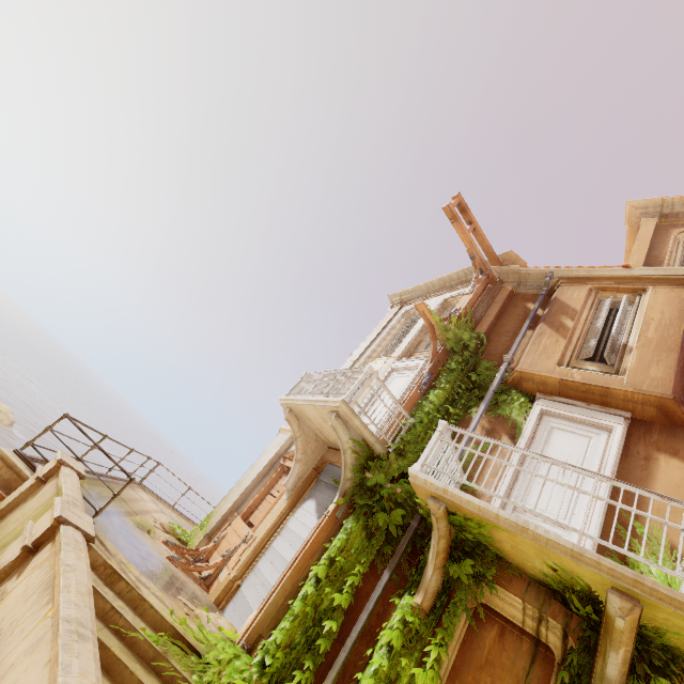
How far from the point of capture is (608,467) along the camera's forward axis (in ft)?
20.4

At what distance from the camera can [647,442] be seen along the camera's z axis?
6508 mm

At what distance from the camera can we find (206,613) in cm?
659

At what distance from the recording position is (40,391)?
254 feet

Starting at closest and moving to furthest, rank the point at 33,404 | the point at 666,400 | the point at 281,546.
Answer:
the point at 666,400
the point at 281,546
the point at 33,404

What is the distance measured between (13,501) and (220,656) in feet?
13.4

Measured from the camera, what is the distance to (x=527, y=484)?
6.65 meters

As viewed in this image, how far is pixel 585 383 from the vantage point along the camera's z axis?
725 cm

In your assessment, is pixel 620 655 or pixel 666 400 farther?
pixel 666 400

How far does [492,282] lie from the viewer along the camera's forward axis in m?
11.7

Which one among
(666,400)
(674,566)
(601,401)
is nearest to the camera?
(674,566)

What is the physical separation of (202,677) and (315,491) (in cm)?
456

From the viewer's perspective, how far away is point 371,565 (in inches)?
265

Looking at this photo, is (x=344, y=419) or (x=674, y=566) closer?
(x=674, y=566)

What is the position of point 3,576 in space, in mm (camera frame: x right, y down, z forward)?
(-3589, 2489, 3629)

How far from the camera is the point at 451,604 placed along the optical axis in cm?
551

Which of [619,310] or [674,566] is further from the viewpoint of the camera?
[619,310]

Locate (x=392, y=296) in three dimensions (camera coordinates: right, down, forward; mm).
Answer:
(2500, -2237, 16844)

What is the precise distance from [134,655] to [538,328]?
10474mm

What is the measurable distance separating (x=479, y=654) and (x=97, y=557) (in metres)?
6.22

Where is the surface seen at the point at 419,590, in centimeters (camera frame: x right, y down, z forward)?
(128, 412, 566)

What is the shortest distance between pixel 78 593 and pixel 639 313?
11.2m

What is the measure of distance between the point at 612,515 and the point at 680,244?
356 inches
